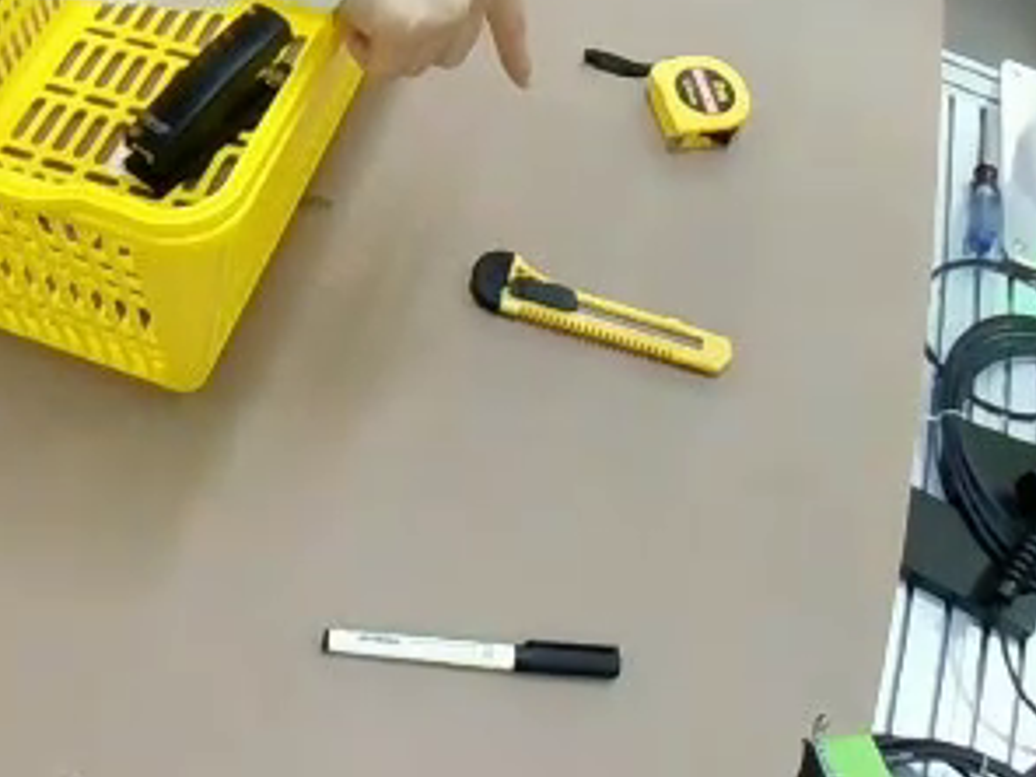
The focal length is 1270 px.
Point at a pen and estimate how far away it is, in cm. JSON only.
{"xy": [365, 645], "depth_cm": 56.9}
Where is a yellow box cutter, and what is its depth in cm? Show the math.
Location: (512, 288)
Endpoints: (473, 270), (723, 370)
Size in the image = sqrt((723 - 473)^2 + (370 - 270)^2) = 269 px
Physical size ≈ 14.4 cm
Depth = focal length * physical size / size in the image = 1270 * 14.4 / 269 = 68.0 cm
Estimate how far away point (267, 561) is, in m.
0.594
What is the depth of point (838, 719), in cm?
56.8
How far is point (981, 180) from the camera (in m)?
0.925
